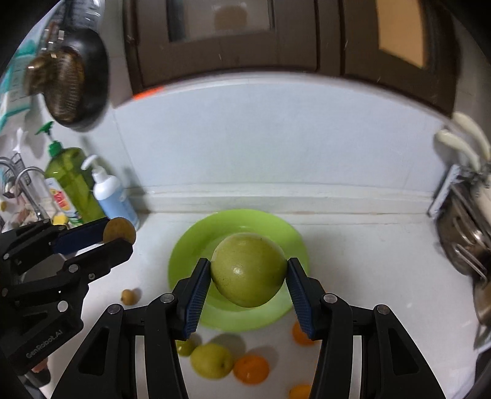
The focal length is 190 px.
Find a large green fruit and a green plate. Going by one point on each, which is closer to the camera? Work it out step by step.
Large green fruit: at (249, 269), depth ≈ 10.1 cm
Green plate: at (196, 245), depth ≈ 31.7 cm
Depths: 10.1 < 31.7
Answer: large green fruit
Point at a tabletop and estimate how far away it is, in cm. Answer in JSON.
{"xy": [368, 245], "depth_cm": 30.3}
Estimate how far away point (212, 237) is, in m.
0.333
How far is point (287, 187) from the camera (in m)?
0.350
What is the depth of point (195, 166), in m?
0.335
